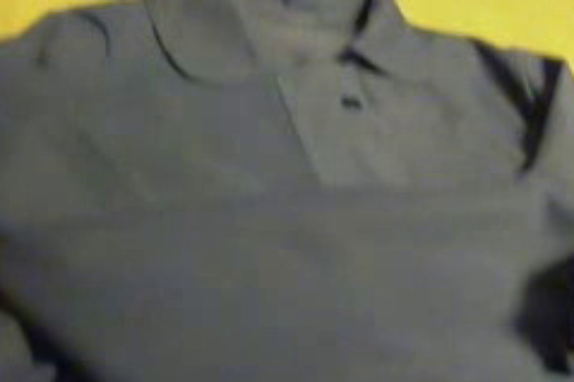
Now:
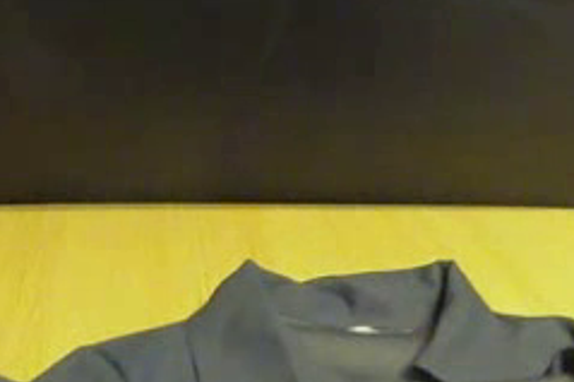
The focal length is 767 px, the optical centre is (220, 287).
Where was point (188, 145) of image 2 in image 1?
out of view
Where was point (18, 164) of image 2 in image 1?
out of view
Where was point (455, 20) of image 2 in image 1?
out of view
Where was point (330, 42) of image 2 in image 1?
out of view
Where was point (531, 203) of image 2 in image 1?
out of view
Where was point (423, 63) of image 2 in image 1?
out of view
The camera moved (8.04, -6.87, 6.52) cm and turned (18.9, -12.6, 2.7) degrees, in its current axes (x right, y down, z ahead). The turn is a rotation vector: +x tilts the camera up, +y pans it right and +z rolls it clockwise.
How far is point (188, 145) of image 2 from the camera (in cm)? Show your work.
Match in image 1: out of view, so can't triangulate
Estimated depth ≈ 59.3 cm
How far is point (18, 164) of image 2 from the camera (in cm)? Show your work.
Match in image 1: out of view, so can't triangulate
Estimated depth ≈ 59.3 cm
